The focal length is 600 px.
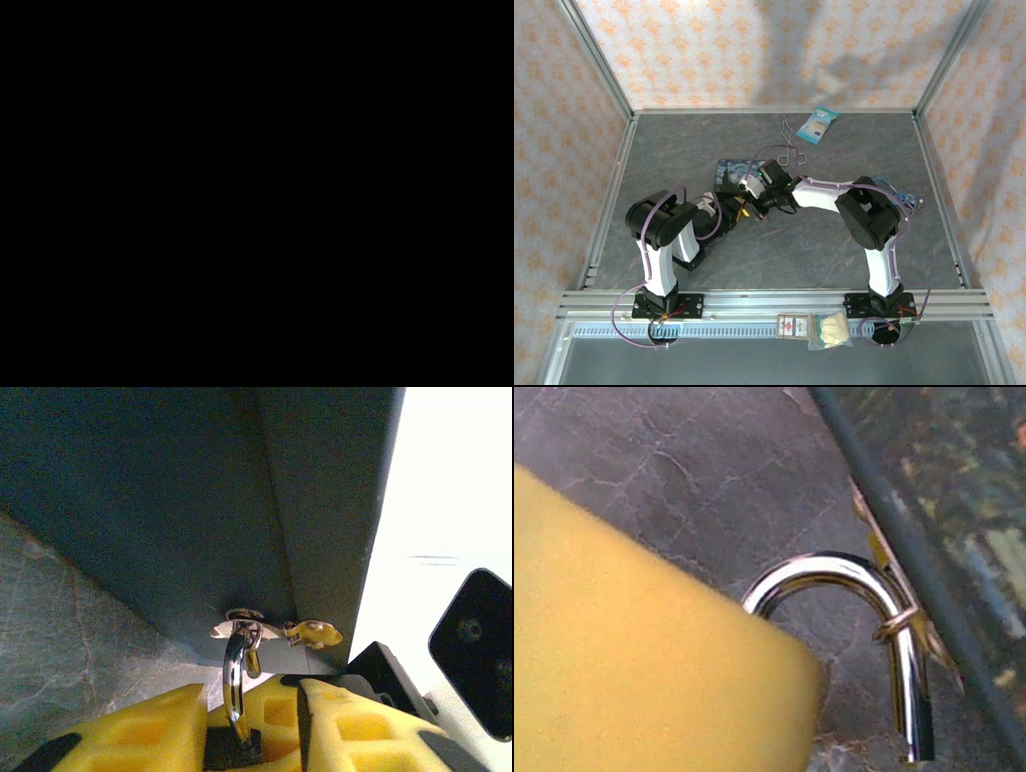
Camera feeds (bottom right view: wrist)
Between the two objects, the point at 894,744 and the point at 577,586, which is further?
the point at 894,744

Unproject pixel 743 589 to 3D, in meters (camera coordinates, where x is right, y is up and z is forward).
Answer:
(-0.006, -0.002, 0.136)

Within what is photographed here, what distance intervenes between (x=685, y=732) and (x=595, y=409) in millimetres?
134

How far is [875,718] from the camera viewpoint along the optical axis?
0.12 metres

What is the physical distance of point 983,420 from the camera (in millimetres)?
49

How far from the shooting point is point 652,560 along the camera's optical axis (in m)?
0.05

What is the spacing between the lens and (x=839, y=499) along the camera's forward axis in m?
0.13

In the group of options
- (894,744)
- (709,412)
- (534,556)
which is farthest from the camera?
(709,412)

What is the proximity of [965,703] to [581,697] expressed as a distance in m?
0.09

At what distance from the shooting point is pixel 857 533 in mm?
130

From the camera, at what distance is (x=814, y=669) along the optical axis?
6.4cm

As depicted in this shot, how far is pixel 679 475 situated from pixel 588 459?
0.096 feet

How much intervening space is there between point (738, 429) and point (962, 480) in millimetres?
106

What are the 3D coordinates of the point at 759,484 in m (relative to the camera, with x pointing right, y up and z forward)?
(-0.003, 0.022, 0.142)

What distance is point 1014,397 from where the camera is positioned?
4.8cm

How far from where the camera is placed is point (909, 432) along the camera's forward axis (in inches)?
1.99

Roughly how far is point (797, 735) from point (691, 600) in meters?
0.02

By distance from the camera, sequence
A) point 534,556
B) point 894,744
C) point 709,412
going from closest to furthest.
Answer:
point 534,556, point 894,744, point 709,412

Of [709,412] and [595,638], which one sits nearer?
[595,638]

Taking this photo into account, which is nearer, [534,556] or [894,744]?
[534,556]

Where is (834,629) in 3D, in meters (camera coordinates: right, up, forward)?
(0.014, -0.011, 0.127)

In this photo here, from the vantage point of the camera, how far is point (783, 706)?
0.06 metres
